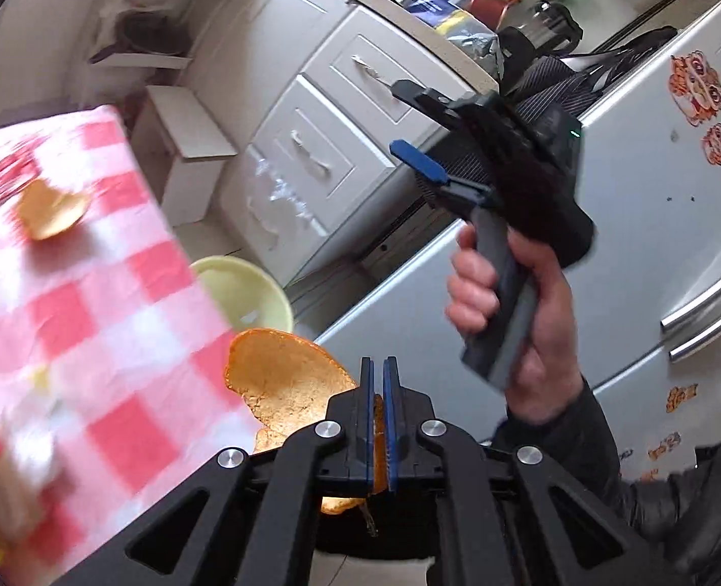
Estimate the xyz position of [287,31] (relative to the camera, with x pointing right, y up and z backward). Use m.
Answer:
(-0.186, 0.633, -0.541)

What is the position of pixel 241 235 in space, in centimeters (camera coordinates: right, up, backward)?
(-33.9, 16.1, -82.9)

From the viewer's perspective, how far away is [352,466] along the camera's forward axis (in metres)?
0.071

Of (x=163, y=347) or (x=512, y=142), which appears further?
(x=163, y=347)

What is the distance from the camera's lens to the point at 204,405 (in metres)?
0.211

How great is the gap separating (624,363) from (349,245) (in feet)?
2.633

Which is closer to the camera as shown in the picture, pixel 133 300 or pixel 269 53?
pixel 133 300

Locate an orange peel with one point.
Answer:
[284, 379]

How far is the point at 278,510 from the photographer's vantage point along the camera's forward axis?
0.052 metres

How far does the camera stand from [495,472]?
2.60 inches

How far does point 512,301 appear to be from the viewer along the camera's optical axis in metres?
0.182

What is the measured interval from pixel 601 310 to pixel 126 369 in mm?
595

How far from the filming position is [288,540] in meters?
0.044

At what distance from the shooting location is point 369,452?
0.077m

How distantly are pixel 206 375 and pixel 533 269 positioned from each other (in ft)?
0.839

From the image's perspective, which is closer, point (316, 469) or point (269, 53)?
point (316, 469)

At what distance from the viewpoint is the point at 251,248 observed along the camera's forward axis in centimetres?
84.4

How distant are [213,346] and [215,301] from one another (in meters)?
0.355

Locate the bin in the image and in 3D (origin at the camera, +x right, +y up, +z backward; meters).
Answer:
(246,288), at (-0.224, 0.008, -0.582)
